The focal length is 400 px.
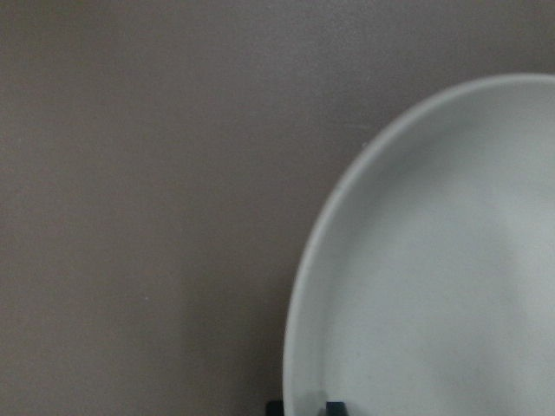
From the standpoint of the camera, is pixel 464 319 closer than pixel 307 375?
No

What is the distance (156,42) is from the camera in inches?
6.88

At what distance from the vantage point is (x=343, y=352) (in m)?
0.17

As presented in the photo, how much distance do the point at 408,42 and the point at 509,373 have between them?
6.43 inches

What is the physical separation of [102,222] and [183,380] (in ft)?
0.22

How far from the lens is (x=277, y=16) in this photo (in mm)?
190

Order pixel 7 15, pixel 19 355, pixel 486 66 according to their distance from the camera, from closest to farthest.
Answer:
pixel 19 355, pixel 7 15, pixel 486 66

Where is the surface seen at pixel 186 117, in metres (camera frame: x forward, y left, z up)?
(0.171, 0.039, 0.040)

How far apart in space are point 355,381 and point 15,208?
5.86 inches

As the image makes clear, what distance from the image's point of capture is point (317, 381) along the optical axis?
159 mm

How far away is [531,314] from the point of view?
0.18m

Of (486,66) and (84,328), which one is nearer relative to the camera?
(84,328)

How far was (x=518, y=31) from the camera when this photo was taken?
0.22 metres

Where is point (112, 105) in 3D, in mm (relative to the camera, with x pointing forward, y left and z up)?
(166, 68, 43)

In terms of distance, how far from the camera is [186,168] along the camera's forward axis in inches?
6.59

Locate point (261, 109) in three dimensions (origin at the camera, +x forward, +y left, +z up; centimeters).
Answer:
(17.9, 0.7, 4.5)

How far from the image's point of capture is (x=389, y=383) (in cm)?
16.9

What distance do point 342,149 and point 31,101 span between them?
13.0 cm

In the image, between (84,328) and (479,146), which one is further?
(479,146)

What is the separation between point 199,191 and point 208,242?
2.1cm

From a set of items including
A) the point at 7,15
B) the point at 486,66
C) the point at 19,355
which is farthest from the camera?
the point at 486,66

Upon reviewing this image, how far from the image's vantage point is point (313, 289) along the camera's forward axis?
16.4 centimetres

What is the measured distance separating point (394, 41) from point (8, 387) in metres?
0.22
